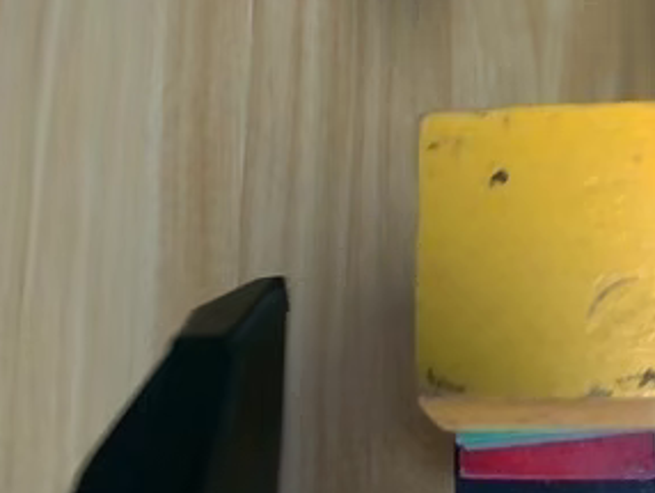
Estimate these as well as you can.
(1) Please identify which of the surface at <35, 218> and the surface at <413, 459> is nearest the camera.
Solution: the surface at <413, 459>
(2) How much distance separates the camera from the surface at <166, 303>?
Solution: roughly 250 millimetres
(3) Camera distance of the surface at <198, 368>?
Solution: roughly 98 millimetres
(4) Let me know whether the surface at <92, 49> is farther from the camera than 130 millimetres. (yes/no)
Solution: yes
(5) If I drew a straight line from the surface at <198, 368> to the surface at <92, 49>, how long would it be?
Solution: roughly 196 millimetres
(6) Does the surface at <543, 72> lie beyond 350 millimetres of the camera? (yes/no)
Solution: no
